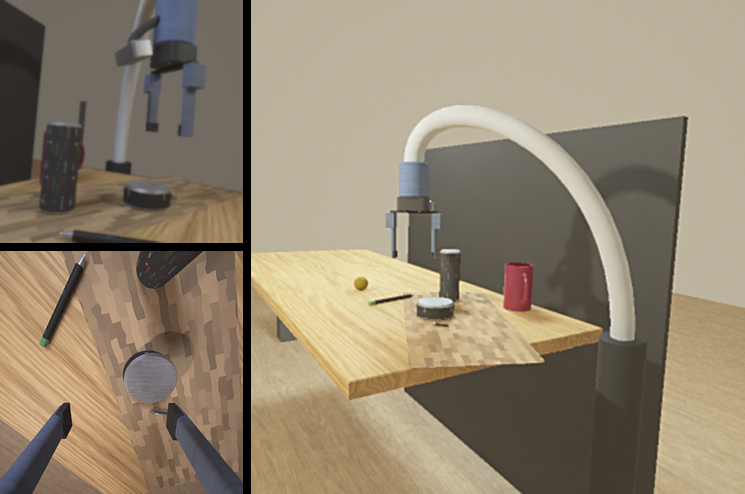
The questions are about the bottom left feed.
forward gap from the gripper tips along the gripper's axis to the can at (149, 376) = 3.8 in
claw alignment to the marker = left by 3.2 in and up by 4.4 in
claw alignment to the can at (149, 376) = right by 1.9 in and up by 0.1 in
depth to the bolt = 10.1 in
